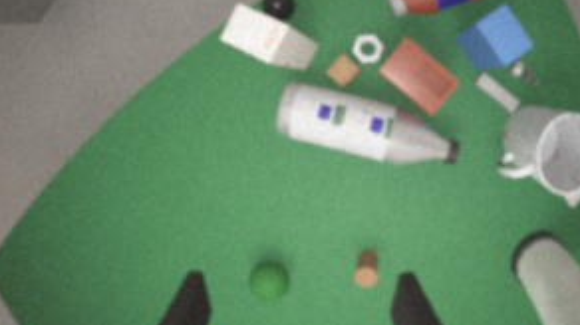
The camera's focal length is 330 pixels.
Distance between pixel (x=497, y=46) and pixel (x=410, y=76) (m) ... 0.098m
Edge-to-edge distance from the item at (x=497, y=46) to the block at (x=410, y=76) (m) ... 0.043m
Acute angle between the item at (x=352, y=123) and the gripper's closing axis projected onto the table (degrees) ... 11 degrees
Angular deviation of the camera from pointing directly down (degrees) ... 20 degrees
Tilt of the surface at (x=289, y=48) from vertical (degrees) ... 0 degrees
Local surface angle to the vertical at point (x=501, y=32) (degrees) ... 90 degrees
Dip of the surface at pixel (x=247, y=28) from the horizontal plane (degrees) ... 0 degrees
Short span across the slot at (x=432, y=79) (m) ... 0.021m
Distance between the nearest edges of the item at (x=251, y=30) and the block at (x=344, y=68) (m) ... 0.029m
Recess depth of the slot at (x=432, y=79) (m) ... 0.010m
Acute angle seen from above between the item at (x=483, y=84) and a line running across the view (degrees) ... 30 degrees
